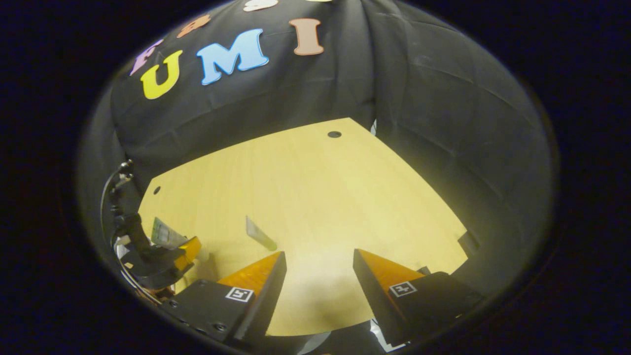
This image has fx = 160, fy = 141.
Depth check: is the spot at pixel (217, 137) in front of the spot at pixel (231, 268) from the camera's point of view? no
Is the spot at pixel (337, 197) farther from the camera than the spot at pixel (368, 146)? no
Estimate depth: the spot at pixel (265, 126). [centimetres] 69.4 cm
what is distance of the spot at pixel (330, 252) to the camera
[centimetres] 26.8 cm
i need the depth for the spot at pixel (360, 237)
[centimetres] 28.6 cm
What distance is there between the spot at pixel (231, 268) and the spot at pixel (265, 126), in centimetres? 67.7 cm
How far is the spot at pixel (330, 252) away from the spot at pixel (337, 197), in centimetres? 14.5 cm
